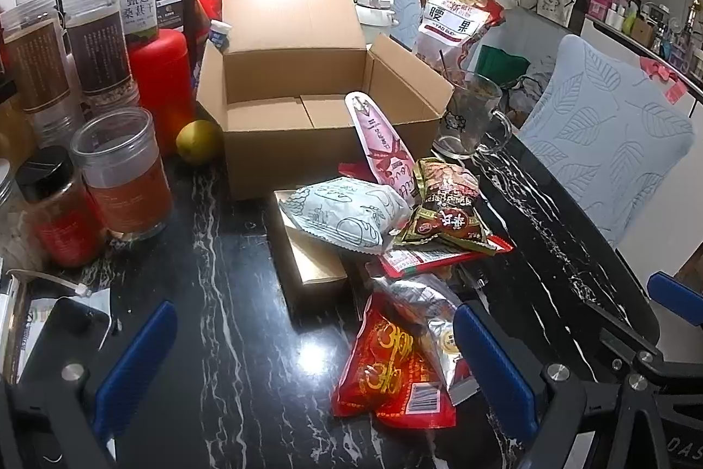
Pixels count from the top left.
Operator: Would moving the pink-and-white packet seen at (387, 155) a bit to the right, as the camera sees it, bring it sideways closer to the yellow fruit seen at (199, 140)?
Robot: no
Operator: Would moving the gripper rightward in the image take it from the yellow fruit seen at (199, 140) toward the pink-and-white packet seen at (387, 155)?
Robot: yes
